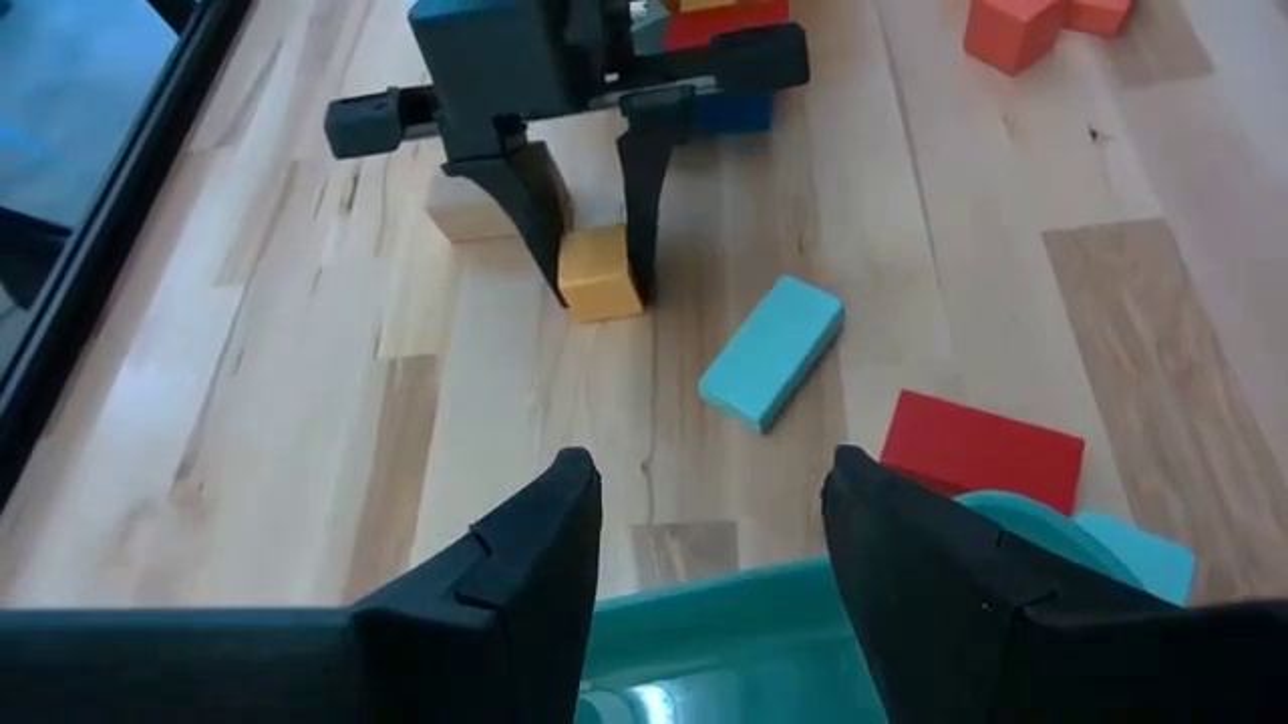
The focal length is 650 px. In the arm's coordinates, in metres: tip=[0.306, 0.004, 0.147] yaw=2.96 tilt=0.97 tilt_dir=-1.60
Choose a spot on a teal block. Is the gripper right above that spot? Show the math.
Teal block: at (1160, 560)
Where the gripper would land: (772, 643)
Error right in the image ≈ 0.110 m
Error up in the image ≈ 0.011 m
Image right, in the arm's axes = (cos(yaw), sin(yaw)) = (cos(2.96), sin(2.96)) = (-0.984, 0.181)
Image up, in the arm's axes = (-sin(yaw), cos(yaw)) = (-0.181, -0.984)
Move = error right × image right + error up × image up = 0.110 × (-0.984, 0.181) + 0.011 × (-0.181, -0.984) = (-0.110, 0.009) m
Goal = tip + move = (0.306, 0.004) + (-0.110, 0.009) = (0.196, 0.013) m
Length of the move = √((-0.110)² + 0.009²) = 0.110 m
Lined up (within 0.02 m)? 0.110 ≥ 0.02, so no
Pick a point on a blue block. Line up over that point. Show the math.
Blue block: at (761, 365)
Where the gripper would land: (772, 643)
Error right in the image ≈ 0.008 m
Error up in the image ≈ 0.097 m
Image right, in the arm's axes = (cos(yaw), sin(yaw)) = (cos(2.96), sin(2.96)) = (-0.984, 0.181)
Image up, in the arm's axes = (-sin(yaw), cos(yaw)) = (-0.181, -0.984)
Move = error right × image right + error up × image up = 0.008 × (-0.984, 0.181) + 0.097 × (-0.181, -0.984) = (-0.025, -0.094) m
Goal = tip + move = (0.306, 0.004) + (-0.025, -0.094) = (0.281, -0.090) m
Length of the move = √((-0.025)² + (-0.094)²) = 0.097 m
Lined up already (within 0.02 m)? 0.097 ≥ 0.02, so no
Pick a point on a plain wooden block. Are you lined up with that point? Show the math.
Plain wooden block: at (596, 284)
Where the gripper would land: (772, 643)
Error right in the image ≈ -0.055 m
Error up in the image ≈ 0.136 m
Image right, in the arm's axes = (cos(yaw), sin(yaw)) = (cos(2.96), sin(2.96)) = (-0.984, 0.181)
Image up, in the arm's axes = (-sin(yaw), cos(yaw)) = (-0.181, -0.984)
Move = error right × image right + error up × image up = -0.055 × (-0.984, 0.181) + 0.136 × (-0.181, -0.984) = (0.030, -0.144) m
Goal = tip + move = (0.306, 0.004) + (0.030, -0.144) = (0.336, -0.140) m
Length of the move = √(0.030² + (-0.144)²) = 0.147 m
Lined up (within 0.02 m)? 0.147 ≥ 0.02, so no
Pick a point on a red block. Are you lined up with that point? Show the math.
Red block: at (958, 449)
Where the gripper would land: (772, 643)
Error right in the image ≈ 0.070 m
Error up in the image ≈ 0.056 m
Image right, in the arm's axes = (cos(yaw), sin(yaw)) = (cos(2.96), sin(2.96)) = (-0.984, 0.181)
Image up, in the arm's axes = (-sin(yaw), cos(yaw)) = (-0.181, -0.984)
Move = error right × image right + error up × image up = 0.070 × (-0.984, 0.181) + 0.056 × (-0.181, -0.984) = (-0.079, -0.042) m
Goal = tip + move = (0.306, 0.004) + (-0.079, -0.042) = (0.227, -0.038) m
Length of the move = √((-0.079)² + (-0.042)²) = 0.089 m
Lined up (within 0.02 m)? 0.089 ≥ 0.02, so no
